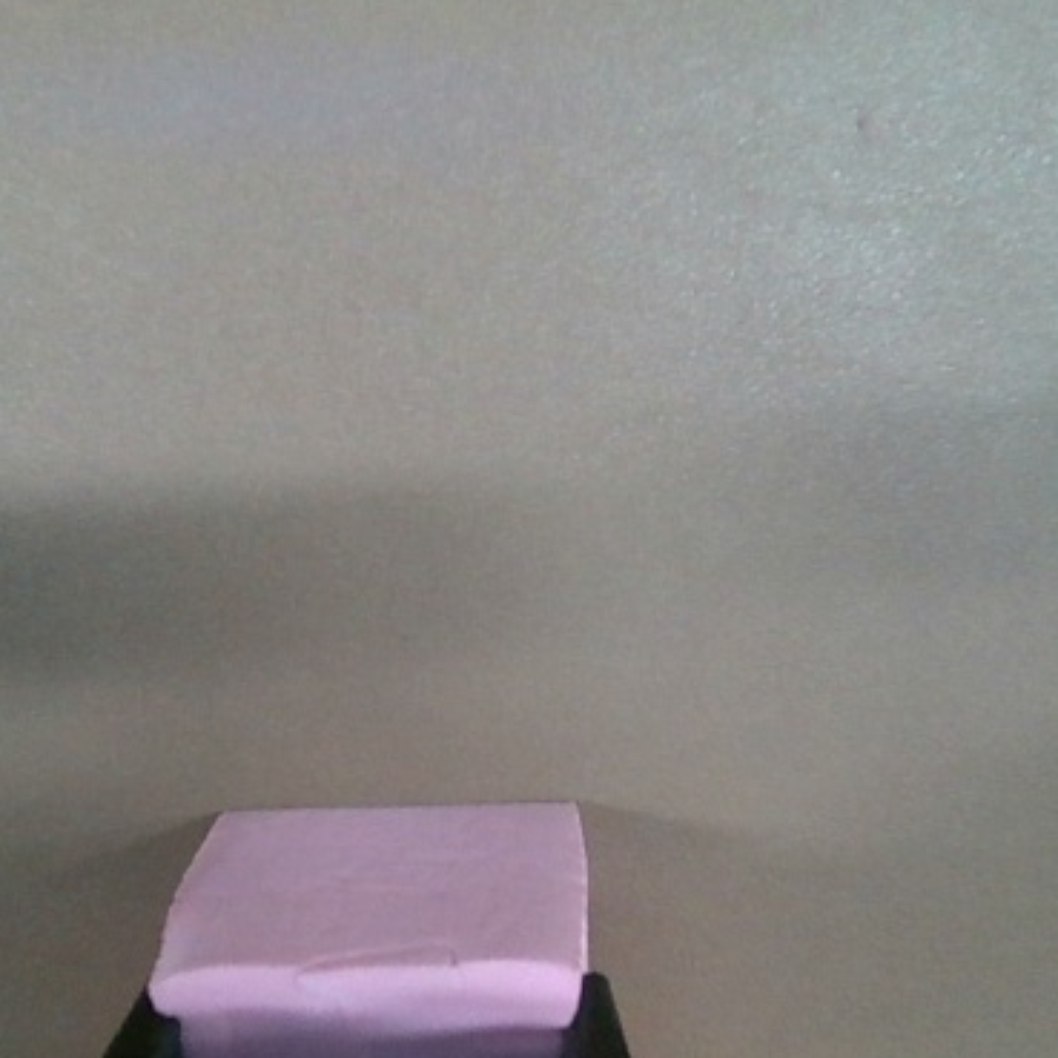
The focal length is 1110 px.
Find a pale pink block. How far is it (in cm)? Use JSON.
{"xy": [371, 967], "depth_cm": 13.6}
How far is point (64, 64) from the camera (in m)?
0.174
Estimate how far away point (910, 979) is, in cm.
20.0
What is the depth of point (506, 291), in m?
0.178
